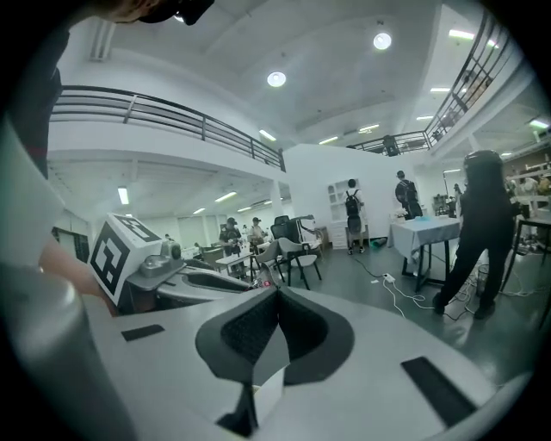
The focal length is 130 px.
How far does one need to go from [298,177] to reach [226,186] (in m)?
2.69

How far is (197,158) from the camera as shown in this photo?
223.8 cm

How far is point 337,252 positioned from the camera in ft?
11.21

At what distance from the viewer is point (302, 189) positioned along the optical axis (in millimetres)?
4710

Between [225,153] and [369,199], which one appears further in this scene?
[369,199]

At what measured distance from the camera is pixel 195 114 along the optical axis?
231.3cm

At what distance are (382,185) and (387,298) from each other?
359.8cm

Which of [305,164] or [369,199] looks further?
[305,164]

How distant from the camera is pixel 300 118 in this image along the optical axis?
583.6 cm

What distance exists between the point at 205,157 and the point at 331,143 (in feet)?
28.18

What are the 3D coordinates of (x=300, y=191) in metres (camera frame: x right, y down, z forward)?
(0.886, -1.067, 4.774)

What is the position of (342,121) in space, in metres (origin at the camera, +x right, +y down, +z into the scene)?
(3.865, -5.828, 6.049)

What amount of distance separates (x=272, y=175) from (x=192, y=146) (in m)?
2.61

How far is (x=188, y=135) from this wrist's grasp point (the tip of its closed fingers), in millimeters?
3600

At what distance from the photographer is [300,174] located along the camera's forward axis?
4.71 metres

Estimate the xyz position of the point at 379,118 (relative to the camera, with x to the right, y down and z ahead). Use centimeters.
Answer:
(622.0, -615.5, 537.3)

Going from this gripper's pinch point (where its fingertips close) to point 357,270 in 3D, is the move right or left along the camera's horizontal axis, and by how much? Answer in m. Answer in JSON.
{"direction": "right", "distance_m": 1.558}

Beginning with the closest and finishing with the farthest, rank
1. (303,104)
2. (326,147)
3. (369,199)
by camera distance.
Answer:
(369,199) → (326,147) → (303,104)

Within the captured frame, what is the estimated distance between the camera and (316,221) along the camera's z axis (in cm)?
451.1

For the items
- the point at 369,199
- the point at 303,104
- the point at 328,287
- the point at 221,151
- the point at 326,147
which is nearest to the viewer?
the point at 328,287

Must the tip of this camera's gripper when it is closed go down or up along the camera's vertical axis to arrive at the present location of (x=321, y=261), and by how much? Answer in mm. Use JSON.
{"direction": "down", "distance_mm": 982}

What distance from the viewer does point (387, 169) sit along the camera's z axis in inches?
127.94

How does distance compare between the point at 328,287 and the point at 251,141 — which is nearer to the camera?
the point at 328,287

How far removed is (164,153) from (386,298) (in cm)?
401.1

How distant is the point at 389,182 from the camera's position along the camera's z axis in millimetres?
3253

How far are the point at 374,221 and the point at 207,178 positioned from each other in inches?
211.41

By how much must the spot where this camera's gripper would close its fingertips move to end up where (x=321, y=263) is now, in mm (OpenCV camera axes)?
(1084, 983, 2816)
